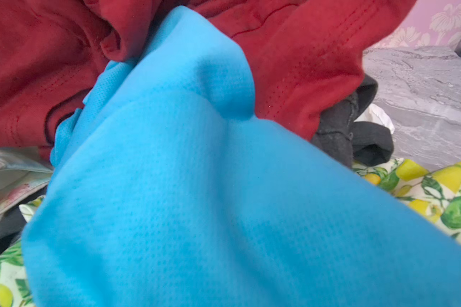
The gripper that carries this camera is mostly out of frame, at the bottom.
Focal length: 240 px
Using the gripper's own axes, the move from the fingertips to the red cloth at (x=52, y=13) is 0.121 meters left, 0.097 meters up and 0.118 meters forward.
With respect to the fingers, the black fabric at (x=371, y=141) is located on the right.
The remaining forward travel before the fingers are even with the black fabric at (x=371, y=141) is 0.091 meters.
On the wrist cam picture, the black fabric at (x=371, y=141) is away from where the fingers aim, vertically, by 0.024 meters up.
